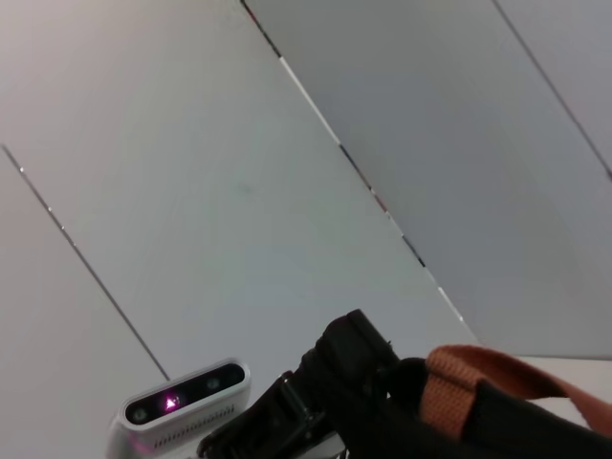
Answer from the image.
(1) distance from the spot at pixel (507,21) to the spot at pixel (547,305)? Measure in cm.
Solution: Approx. 35.2 cm.
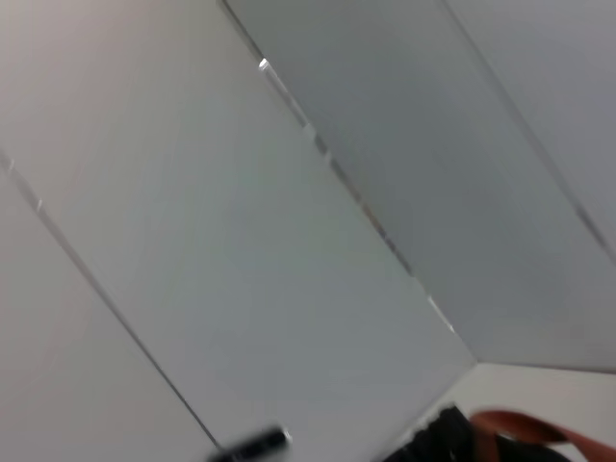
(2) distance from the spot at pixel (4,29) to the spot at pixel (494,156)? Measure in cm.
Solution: Approx. 71.7 cm.
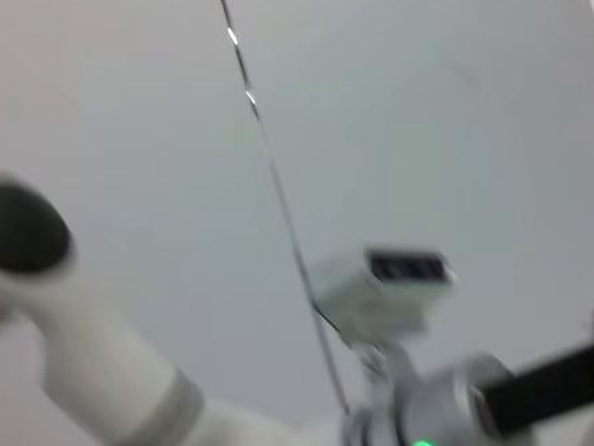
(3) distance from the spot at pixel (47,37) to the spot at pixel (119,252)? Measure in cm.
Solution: Approx. 22.9 cm.
